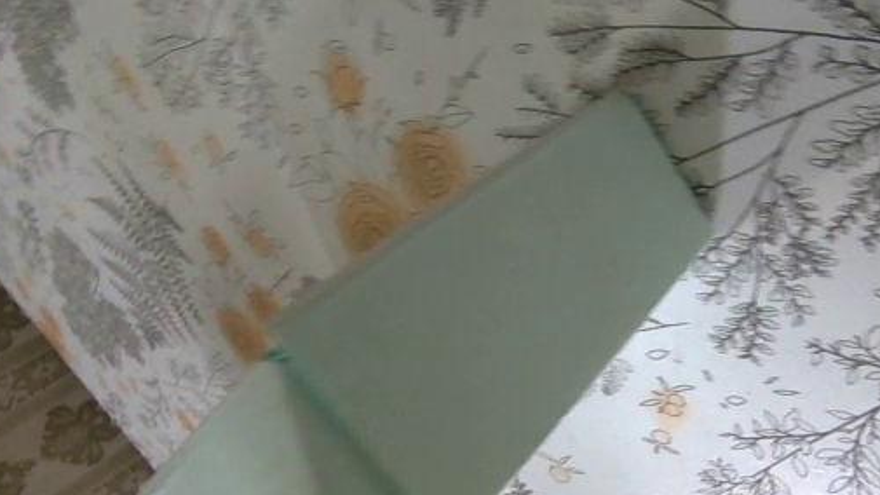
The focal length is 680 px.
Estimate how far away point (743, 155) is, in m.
0.14
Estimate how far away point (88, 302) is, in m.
0.48
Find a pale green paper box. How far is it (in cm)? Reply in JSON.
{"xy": [356, 455], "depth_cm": 10.2}
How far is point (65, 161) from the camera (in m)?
0.37
